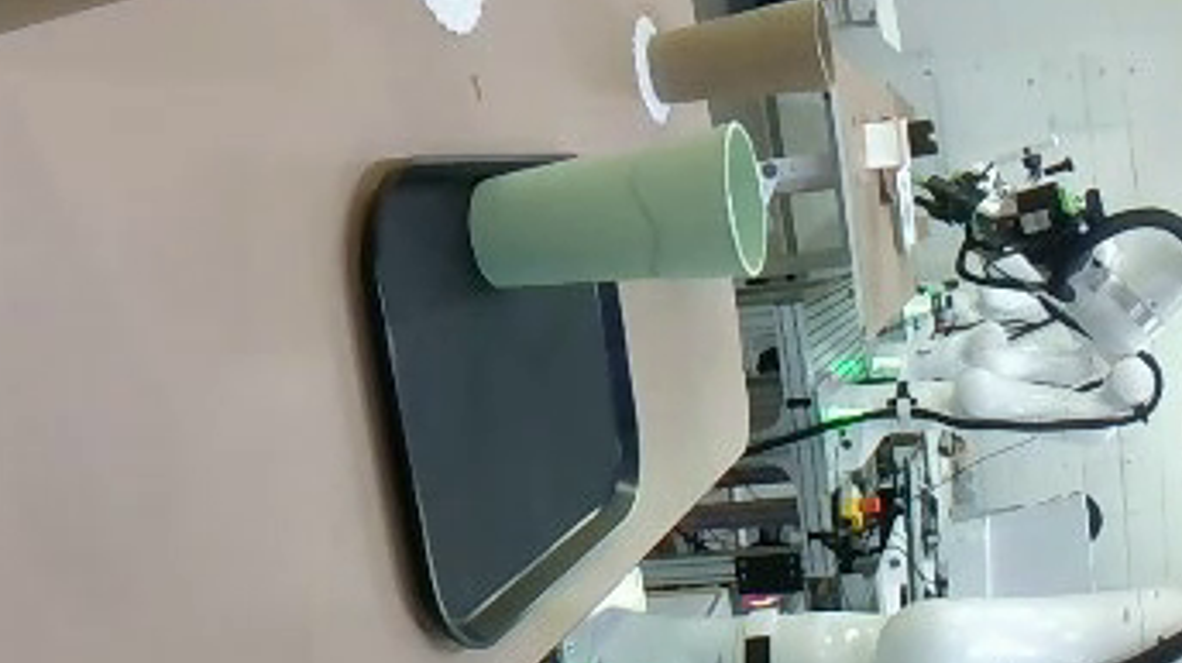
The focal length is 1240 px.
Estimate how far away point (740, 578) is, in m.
2.758
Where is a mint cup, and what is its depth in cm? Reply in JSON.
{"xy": [671, 211], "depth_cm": 65.4}
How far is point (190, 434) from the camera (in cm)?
46.2
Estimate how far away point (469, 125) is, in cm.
72.1
